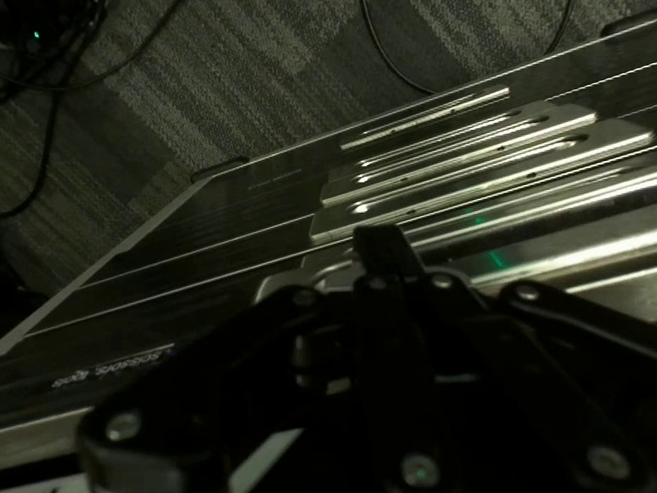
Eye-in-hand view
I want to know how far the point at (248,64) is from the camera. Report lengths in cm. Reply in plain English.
I'd estimate 107.2 cm.
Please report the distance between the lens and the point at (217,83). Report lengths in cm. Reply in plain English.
Approximately 109.0 cm.
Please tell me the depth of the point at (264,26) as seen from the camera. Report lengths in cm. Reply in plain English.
The depth is 104.3 cm.
